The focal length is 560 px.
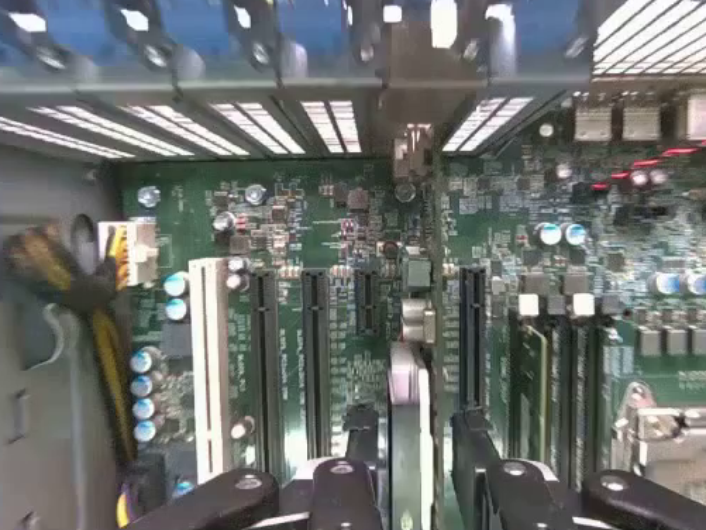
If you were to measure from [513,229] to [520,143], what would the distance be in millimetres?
34

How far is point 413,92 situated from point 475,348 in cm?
12.4

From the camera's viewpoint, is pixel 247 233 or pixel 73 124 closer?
pixel 73 124

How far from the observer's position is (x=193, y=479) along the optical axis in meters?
0.222

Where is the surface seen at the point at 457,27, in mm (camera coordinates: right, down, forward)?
(18, -42, 96)

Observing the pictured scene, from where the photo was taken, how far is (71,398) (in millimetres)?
195

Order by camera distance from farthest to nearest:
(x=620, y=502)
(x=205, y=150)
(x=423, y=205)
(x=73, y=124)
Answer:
(x=423, y=205), (x=205, y=150), (x=73, y=124), (x=620, y=502)

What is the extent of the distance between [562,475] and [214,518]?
17.3cm

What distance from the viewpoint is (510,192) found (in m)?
0.214

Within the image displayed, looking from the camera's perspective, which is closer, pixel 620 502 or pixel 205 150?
pixel 620 502

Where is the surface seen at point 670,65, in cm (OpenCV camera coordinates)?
(9.6, -6.0, 16.1)

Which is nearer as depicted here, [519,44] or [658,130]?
[519,44]

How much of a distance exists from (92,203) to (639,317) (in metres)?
0.215

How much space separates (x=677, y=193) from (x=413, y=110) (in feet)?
0.446

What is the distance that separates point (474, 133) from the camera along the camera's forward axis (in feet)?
0.558

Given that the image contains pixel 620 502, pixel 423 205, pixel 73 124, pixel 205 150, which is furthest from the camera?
pixel 423 205

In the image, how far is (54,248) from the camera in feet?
0.519

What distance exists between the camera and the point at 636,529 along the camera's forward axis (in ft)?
0.292

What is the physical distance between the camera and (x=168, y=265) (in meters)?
0.220

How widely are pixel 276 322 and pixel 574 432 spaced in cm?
12.7

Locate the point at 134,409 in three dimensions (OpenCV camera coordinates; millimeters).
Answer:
(-84, 56, 218)

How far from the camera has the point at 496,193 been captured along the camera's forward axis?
215 millimetres

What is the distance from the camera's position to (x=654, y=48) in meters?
0.143
